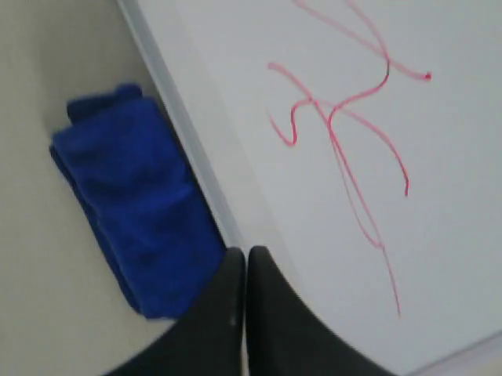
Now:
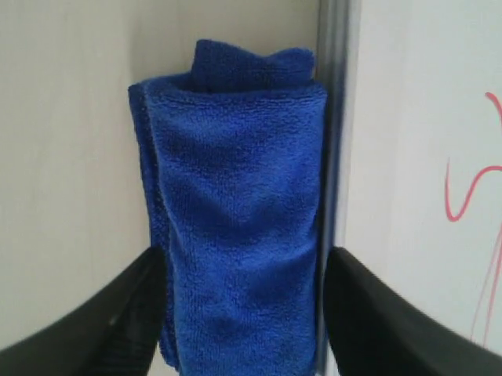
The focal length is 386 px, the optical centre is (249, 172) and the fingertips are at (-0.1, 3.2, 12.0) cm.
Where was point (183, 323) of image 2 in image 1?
[123, 263]
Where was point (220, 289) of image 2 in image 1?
[136, 232]
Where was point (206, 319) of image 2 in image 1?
[135, 255]
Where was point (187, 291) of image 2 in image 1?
[117, 243]
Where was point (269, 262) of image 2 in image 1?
[161, 204]
